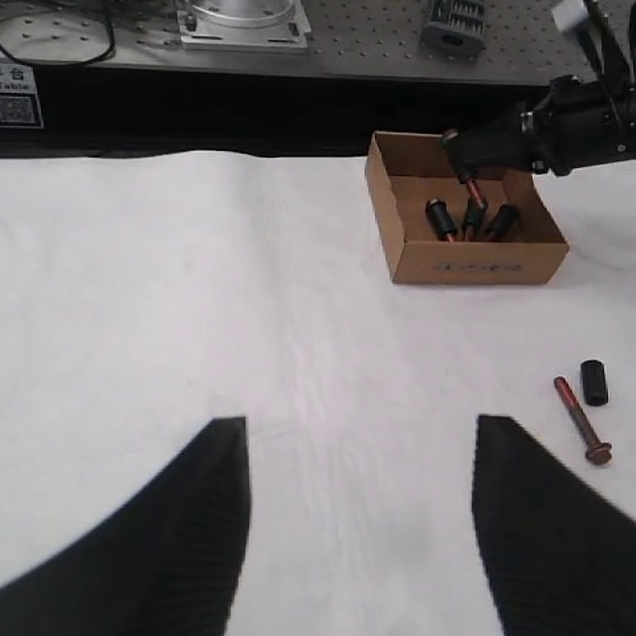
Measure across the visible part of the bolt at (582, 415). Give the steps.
Actual span ≈ 7.4 cm
Opposite edges: (568, 382), (604, 463)
Span in pixels = √((604 − 568)² + (463 − 382)²) = 89 px
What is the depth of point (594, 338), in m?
0.58
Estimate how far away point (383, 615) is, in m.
0.41
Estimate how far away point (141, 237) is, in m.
0.56
